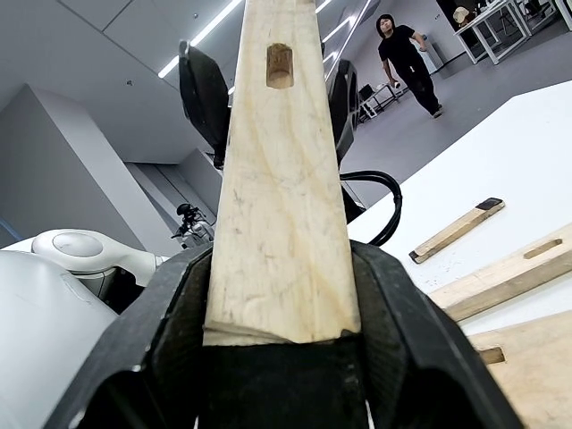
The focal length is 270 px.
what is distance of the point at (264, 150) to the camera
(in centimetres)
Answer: around 9.4 centimetres
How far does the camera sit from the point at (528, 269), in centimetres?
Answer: around 24.8 centimetres
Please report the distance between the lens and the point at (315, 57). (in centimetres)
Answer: around 11.7 centimetres
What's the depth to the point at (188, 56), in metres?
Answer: around 0.116 metres
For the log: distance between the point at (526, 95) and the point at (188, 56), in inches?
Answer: around 31.0 inches
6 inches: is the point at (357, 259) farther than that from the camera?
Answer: no
